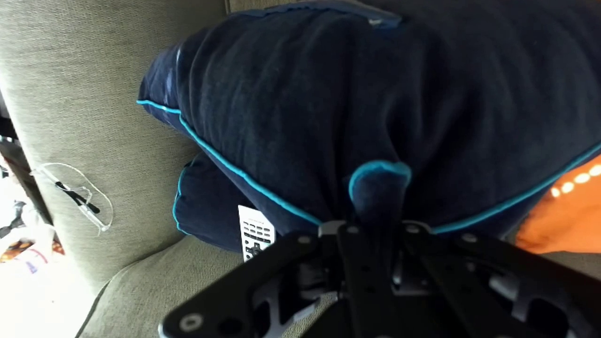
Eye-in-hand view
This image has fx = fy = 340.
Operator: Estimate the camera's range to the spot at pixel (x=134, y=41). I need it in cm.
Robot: 50.9 cm.
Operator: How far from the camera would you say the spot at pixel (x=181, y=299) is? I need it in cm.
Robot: 53.6 cm.
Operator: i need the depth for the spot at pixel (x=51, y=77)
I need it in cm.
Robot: 48.8 cm.
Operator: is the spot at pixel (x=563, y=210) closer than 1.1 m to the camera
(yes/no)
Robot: Yes.
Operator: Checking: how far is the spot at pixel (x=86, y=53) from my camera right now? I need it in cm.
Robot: 48.5 cm.
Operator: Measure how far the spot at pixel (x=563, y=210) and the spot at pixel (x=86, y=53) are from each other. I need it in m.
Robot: 0.695 m.
